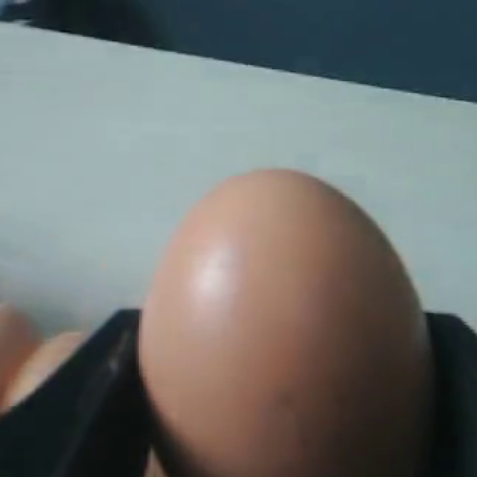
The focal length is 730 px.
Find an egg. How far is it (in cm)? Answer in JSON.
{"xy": [287, 358], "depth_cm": 9.3}
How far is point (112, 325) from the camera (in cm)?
10.7
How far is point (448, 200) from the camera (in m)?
0.385
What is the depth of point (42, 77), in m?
0.474
